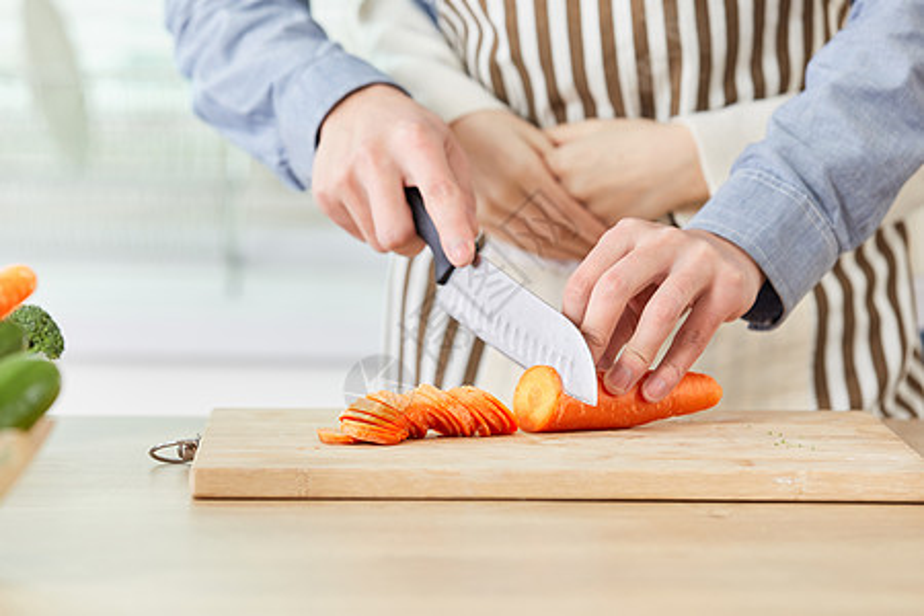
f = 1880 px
[request] Looking at the carrot @ (610, 409), how wide is it, in cm? Round it. Spell it out.
[reply] Three centimetres.
[request] Sanity check: how long is the carrot @ (610, 409) really, in cm? Round it. Spell it out.
[reply] Fifteen centimetres.
[request] What's the minimum gripper opening that fits around the kitchen knife @ (508, 315), in cm? Round it. Spell it out.
[reply] Five centimetres.
[request] What distance is the broccoli floret from the camera at, in cm? Round it. Spell it out.
[reply] One hundred twenty-four centimetres.
